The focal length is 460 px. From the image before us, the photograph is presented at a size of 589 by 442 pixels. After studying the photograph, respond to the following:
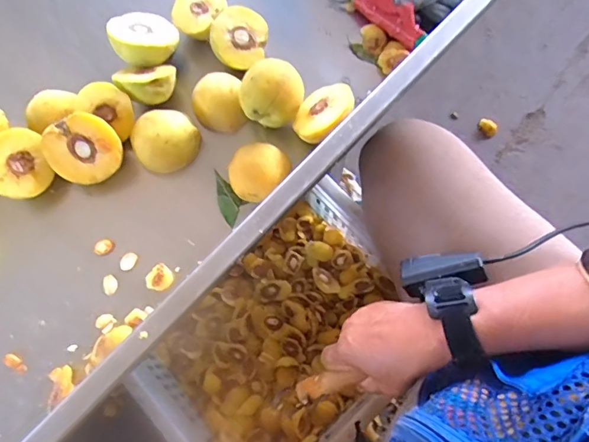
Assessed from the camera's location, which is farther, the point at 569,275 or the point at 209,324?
the point at 209,324

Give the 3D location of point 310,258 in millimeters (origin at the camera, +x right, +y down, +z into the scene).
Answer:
(23, 55, 669)

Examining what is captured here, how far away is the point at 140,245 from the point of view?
44.8 centimetres

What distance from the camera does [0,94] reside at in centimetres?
50.8

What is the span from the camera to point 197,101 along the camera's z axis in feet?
1.54

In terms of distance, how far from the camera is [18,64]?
1.674 feet

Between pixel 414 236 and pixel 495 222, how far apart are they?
7.7 centimetres

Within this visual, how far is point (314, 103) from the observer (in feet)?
1.54

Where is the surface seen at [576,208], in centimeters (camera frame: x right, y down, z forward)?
(57.8, -2.5, 93.4)

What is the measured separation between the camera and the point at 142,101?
0.46 metres

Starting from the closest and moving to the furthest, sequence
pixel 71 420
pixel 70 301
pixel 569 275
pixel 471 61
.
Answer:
pixel 569 275
pixel 71 420
pixel 70 301
pixel 471 61

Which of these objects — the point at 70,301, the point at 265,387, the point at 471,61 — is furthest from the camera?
the point at 471,61

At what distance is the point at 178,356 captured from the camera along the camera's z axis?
0.65 metres

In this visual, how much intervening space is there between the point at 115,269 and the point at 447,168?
0.34m

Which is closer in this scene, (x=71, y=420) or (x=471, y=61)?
(x=71, y=420)

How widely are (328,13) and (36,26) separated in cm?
33.1

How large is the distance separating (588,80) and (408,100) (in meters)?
0.40

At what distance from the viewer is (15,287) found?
43.8cm

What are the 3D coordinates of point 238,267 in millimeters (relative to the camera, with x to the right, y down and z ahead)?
(-86, 72, 701)

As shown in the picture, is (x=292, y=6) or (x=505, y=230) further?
(x=292, y=6)

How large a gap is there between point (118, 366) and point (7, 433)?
0.13 metres

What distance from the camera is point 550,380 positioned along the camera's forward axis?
277mm

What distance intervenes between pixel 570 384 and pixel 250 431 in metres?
0.43
